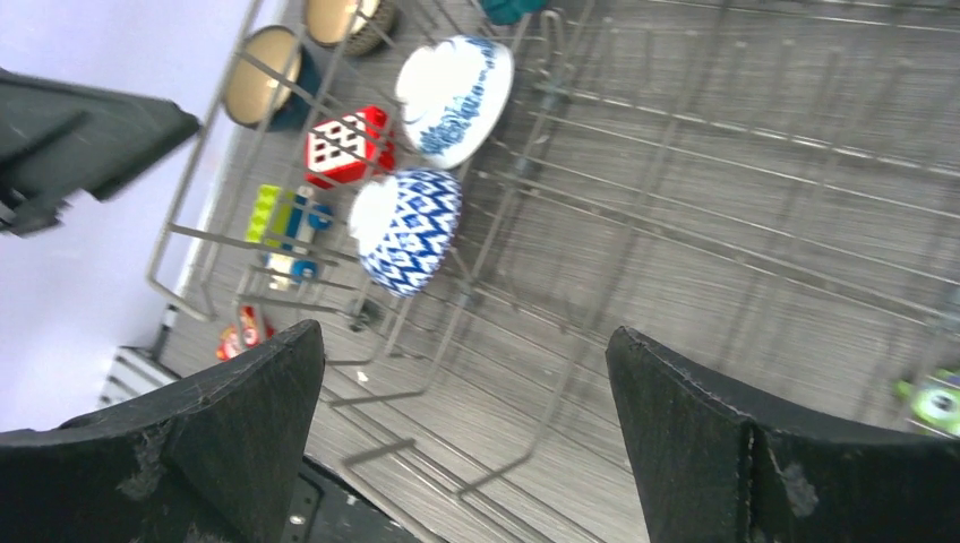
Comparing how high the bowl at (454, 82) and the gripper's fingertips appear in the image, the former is higher.
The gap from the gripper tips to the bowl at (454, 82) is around 0.28 m.
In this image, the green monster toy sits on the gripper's right.
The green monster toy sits 0.30 m from the camera.
